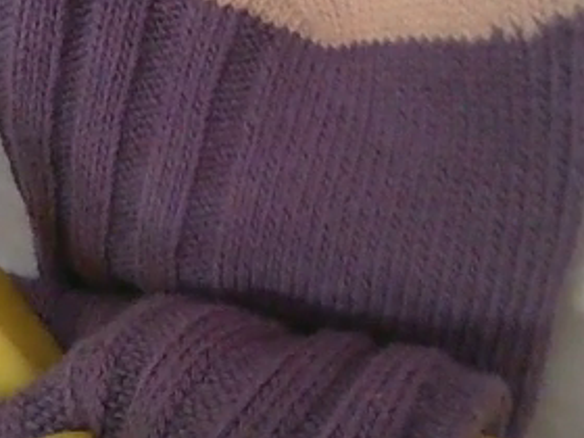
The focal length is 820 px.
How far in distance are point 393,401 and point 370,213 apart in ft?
0.081

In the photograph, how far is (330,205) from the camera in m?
0.099

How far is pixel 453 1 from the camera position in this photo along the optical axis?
89 mm

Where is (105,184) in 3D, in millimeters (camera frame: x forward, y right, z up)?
(108, -25, 5)

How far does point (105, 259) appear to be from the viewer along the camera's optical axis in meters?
0.113

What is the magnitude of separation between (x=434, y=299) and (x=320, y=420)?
23 mm

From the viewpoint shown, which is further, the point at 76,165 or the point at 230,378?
the point at 76,165

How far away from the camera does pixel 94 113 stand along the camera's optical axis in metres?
0.106

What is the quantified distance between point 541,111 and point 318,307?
0.035m

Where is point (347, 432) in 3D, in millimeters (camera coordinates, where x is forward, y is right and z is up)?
(78, 5, -20)

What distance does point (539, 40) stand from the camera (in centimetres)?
8.5

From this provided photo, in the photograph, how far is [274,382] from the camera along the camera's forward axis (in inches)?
3.29

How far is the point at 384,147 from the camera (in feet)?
0.316

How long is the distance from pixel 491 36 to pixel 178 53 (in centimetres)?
3.9

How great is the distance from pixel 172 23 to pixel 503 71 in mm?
41

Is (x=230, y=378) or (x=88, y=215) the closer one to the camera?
(x=230, y=378)

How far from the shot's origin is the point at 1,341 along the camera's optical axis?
96 mm

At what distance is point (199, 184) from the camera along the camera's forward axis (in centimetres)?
10.4

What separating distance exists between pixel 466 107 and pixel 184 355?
0.041 m

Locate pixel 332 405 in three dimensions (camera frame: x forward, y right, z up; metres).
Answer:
(0.081, 0.004, -0.018)
